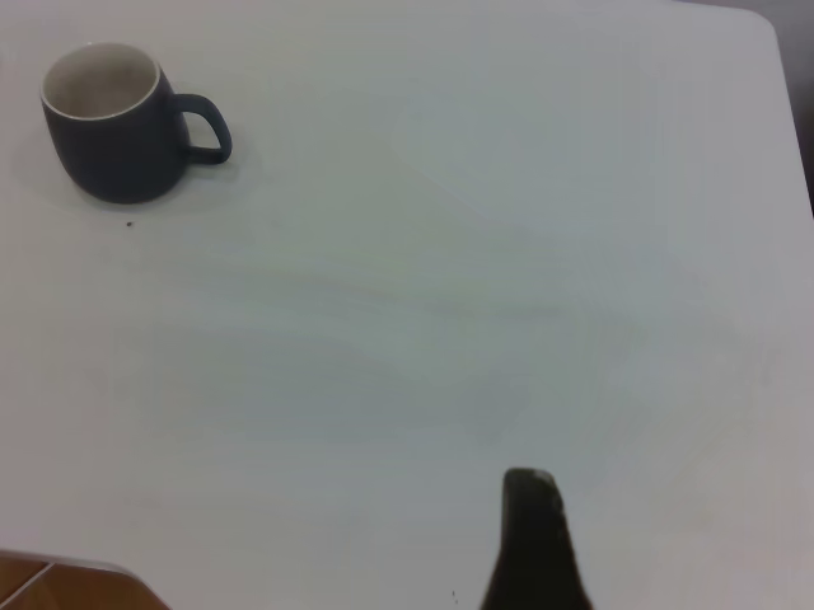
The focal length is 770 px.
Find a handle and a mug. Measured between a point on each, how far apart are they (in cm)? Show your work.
Handle: at (185, 102), depth ≈ 54.5 cm
Mug: at (115, 113), depth ≈ 55.1 cm
Gap across the image ≈ 5.1 cm
Depth gap = 55.1 - 54.5 = 0.6 cm
Distance = √(gap across the image² + depth gap²) = √(5.1² + 0.6²) = 5.1 cm
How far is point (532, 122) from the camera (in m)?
0.638
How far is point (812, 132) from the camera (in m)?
0.855
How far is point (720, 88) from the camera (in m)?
0.661
